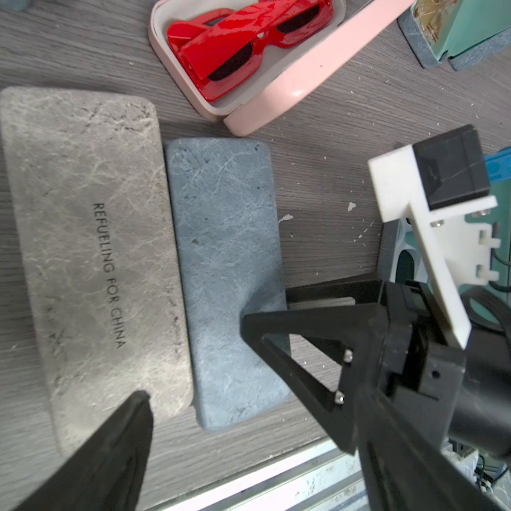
**what sideways move puts the gripper in line with the beige case at (81, 229)? I need it in metres.**
0.074 m to the left

**so is the blue-gray case at (223, 247) left of the tool tip or what**
yes

**Would the hand remain short of the blue-gray case at (223, 247) following a 0.04 m forward move along its axis?**
yes

**In the camera on the hand, the beige case at (81, 229) is how much up or down from the gripper center line? I need it in metres.**
0.037 m up

